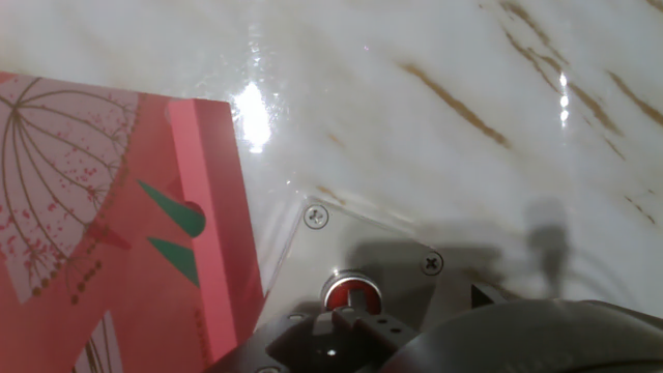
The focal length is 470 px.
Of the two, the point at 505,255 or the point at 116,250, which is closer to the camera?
the point at 116,250

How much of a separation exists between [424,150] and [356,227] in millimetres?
67

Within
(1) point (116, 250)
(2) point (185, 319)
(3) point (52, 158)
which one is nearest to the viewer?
(3) point (52, 158)

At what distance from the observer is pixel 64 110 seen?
20.7cm

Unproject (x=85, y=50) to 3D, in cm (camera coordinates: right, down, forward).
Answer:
(-15.6, -8.5, 29.1)

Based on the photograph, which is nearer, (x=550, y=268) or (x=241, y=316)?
(x=241, y=316)

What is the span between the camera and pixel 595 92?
316mm

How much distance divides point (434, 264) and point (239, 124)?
0.513 feet

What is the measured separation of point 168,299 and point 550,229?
244mm

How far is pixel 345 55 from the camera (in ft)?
0.998

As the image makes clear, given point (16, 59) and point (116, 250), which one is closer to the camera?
point (116, 250)

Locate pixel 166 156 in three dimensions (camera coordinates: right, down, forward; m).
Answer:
(-0.096, -0.018, 0.262)

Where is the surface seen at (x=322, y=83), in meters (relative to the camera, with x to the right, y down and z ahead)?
(-0.010, -0.068, 0.303)

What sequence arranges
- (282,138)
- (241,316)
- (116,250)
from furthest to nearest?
1. (282,138)
2. (241,316)
3. (116,250)

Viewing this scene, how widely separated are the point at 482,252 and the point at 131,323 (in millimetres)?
215

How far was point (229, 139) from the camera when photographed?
29.3 cm

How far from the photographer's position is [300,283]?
0.304 metres

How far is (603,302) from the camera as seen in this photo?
319 millimetres

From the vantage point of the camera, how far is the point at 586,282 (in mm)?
318

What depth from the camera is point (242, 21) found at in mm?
299

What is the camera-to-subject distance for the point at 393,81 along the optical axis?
1.006ft

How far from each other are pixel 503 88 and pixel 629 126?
91mm

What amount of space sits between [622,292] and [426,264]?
0.137 meters
